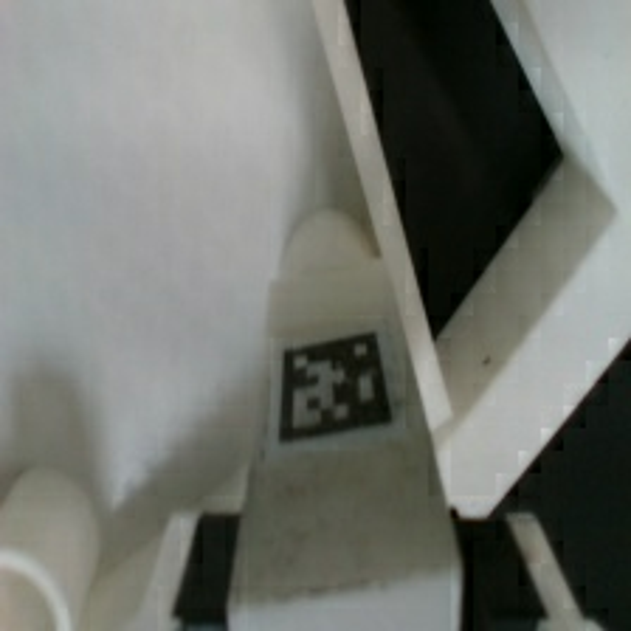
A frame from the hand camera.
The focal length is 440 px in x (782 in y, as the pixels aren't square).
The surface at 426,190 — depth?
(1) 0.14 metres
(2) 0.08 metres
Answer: (1) 0.14 metres
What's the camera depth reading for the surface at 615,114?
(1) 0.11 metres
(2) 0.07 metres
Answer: (1) 0.11 metres
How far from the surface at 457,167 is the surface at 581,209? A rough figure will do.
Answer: 0.03 metres
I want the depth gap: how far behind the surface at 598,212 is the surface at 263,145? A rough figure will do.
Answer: 0.02 metres
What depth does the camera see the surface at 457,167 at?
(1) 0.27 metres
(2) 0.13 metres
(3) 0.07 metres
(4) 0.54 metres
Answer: (2) 0.13 metres
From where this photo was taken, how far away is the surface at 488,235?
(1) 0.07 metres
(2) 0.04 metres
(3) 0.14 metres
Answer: (3) 0.14 metres
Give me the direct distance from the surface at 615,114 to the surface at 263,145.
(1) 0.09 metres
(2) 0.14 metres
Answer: (1) 0.09 metres
